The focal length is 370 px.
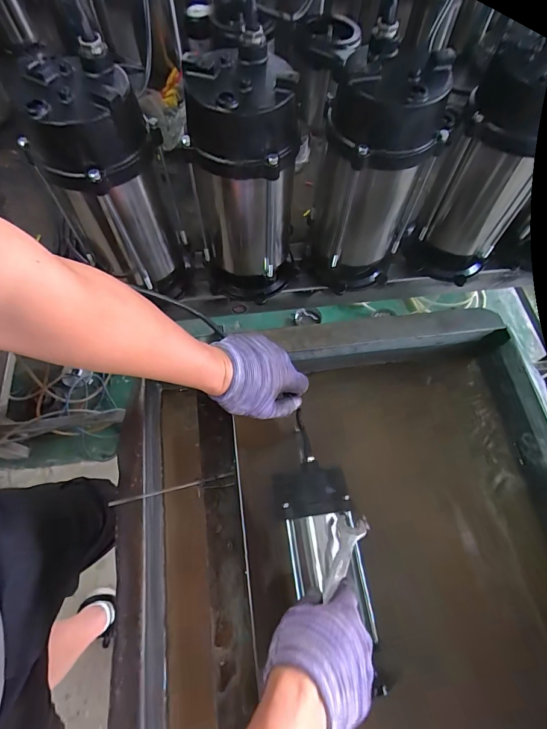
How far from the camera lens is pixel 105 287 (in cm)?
28.0

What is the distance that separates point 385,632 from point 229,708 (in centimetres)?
24.2

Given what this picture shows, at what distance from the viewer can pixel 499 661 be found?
1.552 feet

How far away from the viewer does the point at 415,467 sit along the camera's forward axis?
1.950ft

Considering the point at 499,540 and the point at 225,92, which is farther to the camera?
the point at 499,540

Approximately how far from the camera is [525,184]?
47.1 centimetres

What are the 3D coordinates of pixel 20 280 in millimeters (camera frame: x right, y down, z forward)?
(-153, -51, 226)

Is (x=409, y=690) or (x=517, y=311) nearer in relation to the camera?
(x=409, y=690)

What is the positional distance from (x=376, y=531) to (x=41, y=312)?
540 millimetres

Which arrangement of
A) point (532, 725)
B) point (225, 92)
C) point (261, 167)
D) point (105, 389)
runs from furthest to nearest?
point (105, 389), point (532, 725), point (261, 167), point (225, 92)

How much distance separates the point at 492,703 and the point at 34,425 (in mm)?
1244

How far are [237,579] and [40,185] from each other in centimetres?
86.7

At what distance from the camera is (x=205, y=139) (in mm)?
388

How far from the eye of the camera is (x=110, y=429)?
1.291 m

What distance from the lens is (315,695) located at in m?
0.301

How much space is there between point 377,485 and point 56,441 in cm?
113.7

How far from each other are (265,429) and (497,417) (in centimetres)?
38.5

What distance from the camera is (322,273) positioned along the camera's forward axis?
1.980ft

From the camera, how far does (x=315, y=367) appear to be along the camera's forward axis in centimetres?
62.4

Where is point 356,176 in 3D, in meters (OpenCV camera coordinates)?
(0.094, -0.212, 0.424)

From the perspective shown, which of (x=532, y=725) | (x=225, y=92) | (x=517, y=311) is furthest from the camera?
(x=517, y=311)

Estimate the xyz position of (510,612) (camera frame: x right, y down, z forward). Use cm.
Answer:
(31.5, 32.9, 49.8)
